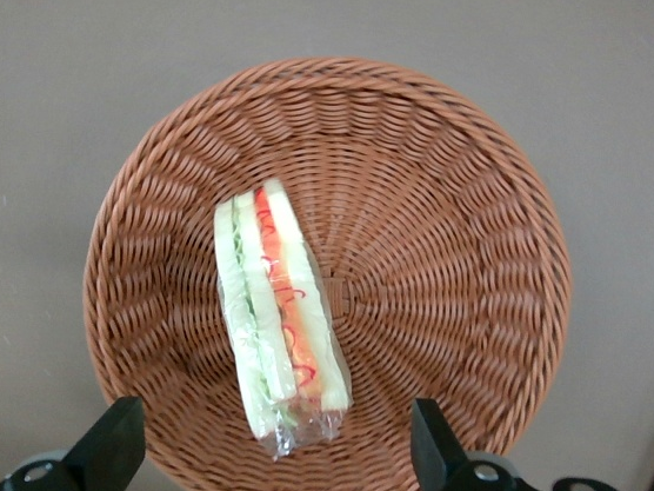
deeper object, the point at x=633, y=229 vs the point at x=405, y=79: the point at x=633, y=229
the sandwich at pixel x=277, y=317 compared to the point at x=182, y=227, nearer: the sandwich at pixel x=277, y=317
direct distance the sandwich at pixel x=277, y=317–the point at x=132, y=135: 17.3 cm
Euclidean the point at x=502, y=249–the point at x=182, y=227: 21.3 cm
